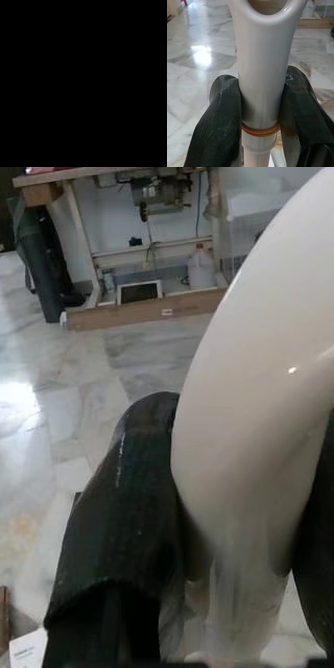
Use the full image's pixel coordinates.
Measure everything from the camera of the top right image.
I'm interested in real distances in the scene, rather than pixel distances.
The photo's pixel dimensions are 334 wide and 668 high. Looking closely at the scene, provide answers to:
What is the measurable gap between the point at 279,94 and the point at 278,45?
1.00 inches

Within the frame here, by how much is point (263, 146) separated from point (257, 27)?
0.240ft

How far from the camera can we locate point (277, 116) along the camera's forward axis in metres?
0.092

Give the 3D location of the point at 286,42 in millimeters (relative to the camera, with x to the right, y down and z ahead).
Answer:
(13, -15, 66)

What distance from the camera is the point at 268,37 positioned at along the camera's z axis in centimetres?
6.1

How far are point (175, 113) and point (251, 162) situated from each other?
1.132m

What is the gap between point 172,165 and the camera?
0.900m

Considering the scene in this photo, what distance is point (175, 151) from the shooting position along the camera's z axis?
37.53 inches

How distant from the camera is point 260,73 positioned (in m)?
0.071

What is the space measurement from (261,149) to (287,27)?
0.077 meters

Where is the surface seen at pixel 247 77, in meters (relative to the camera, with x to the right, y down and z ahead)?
(-0.001, -0.002, 0.075)

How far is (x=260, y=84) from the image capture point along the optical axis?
7.4 cm

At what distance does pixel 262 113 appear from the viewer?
0.283 ft

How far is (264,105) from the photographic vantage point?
0.083 meters
